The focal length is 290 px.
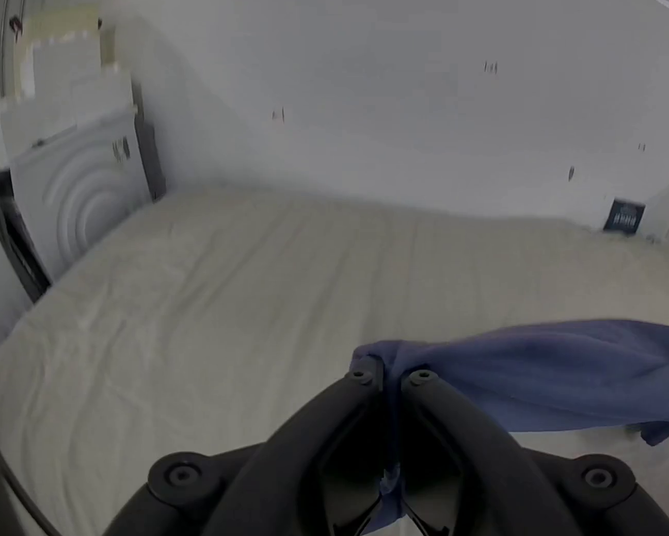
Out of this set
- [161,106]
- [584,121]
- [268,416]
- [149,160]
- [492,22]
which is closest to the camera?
[268,416]

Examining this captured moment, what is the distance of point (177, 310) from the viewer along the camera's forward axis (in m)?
0.543

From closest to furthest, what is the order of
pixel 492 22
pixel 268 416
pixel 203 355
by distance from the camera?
pixel 268 416 < pixel 203 355 < pixel 492 22

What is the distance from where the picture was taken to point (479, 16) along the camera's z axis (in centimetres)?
51.1

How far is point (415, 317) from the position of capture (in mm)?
518

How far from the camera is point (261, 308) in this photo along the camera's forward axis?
55.1cm

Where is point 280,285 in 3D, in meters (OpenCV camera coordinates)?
(-0.112, 0.036, 0.605)

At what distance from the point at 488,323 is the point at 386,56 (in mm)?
739

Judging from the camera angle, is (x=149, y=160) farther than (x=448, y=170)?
Yes

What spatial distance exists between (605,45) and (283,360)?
1.150 m

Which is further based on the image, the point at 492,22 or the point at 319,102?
the point at 319,102

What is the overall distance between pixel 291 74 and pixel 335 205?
440 millimetres

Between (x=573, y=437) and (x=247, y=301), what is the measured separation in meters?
0.608

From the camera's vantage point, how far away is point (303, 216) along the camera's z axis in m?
0.835

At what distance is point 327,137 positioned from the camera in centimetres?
86.8

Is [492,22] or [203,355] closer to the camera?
[203,355]

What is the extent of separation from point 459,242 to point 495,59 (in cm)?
53.5

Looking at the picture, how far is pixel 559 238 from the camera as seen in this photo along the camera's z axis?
2.269ft

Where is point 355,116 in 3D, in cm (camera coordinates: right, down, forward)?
(5.2, -45.4, 80.1)

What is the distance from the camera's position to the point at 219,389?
41.7cm

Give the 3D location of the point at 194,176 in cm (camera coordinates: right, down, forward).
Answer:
(-60.0, -35.7, 111.2)

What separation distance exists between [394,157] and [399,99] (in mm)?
184

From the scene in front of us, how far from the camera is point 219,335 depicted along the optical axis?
50.1cm
